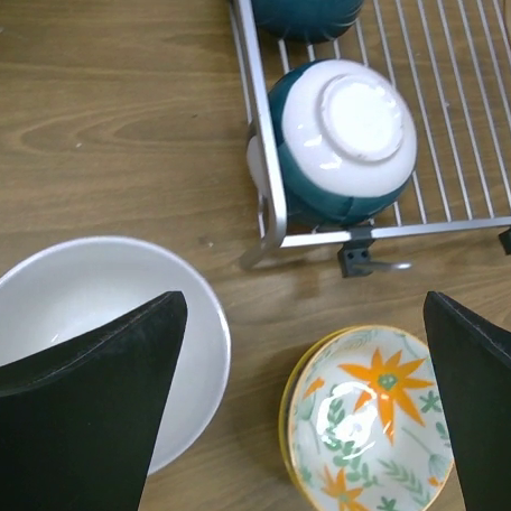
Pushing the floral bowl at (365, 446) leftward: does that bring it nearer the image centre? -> yes
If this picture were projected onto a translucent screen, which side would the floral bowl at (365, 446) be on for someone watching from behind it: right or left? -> left
